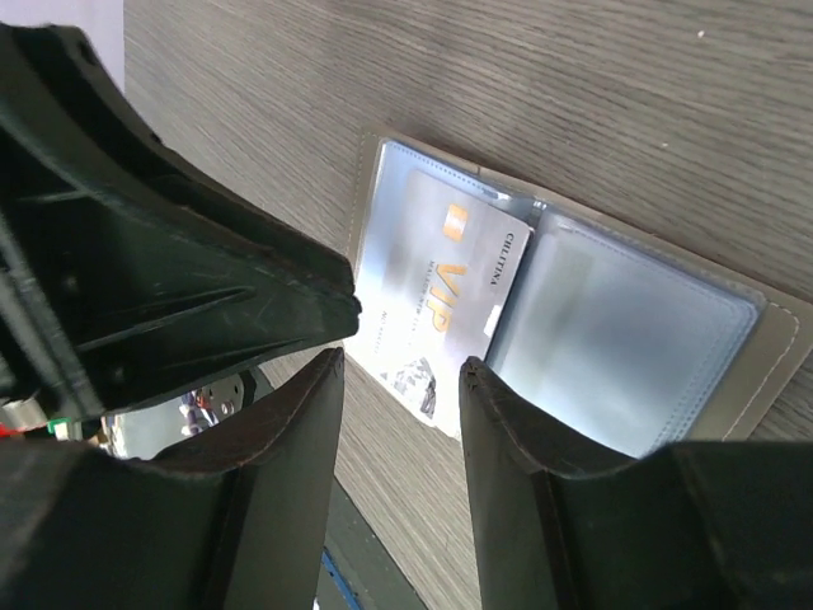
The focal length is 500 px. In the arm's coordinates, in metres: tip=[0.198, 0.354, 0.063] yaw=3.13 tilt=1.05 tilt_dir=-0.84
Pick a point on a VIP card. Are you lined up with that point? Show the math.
VIP card: at (438, 286)
Spot straight below the gripper: (474, 346)
Error right in the image ≈ -0.013 m
Error up in the image ≈ 0.019 m
Image right, in the arm's axes = (cos(yaw), sin(yaw)) = (cos(3.13), sin(3.13)) = (-1.000, 0.012)
Image up, in the arm's axes = (-sin(yaw), cos(yaw)) = (-0.012, -1.000)
Move = error right · image right + error up · image up = -0.013 · (-1.000, 0.012) + 0.019 · (-0.012, -1.000) = (0.013, -0.019) m
Target = tip + move = (0.198, 0.354) + (0.013, -0.019) = (0.211, 0.335) m
Length of the move = √(0.013² + (-0.019)²) = 0.023 m
Lined up (within 0.02 m)? 0.023 ≥ 0.02, so no
